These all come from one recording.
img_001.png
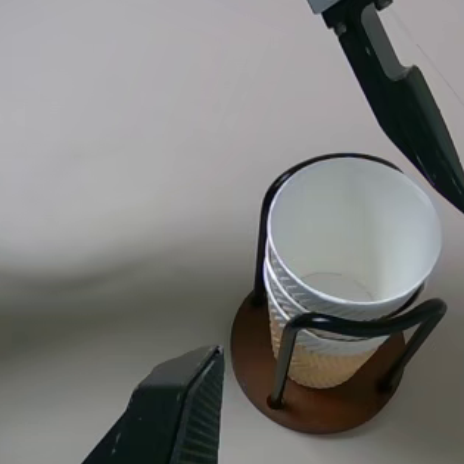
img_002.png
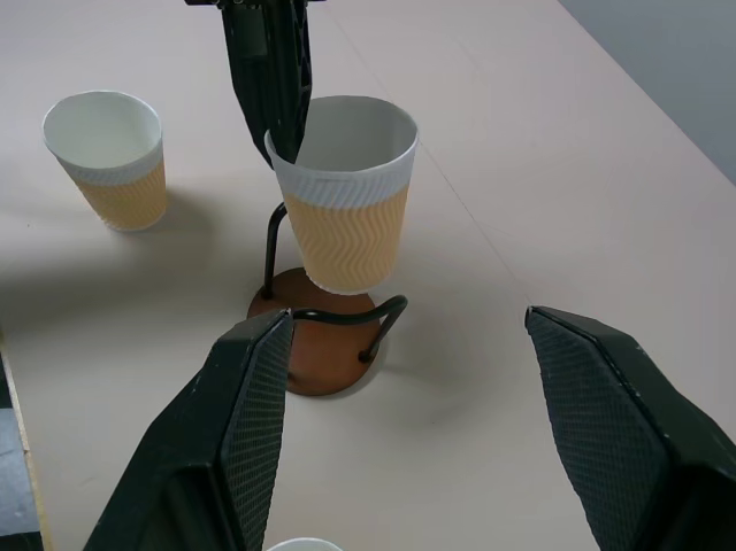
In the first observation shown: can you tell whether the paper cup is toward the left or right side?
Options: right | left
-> right
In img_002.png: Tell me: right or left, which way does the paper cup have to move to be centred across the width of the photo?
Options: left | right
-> right
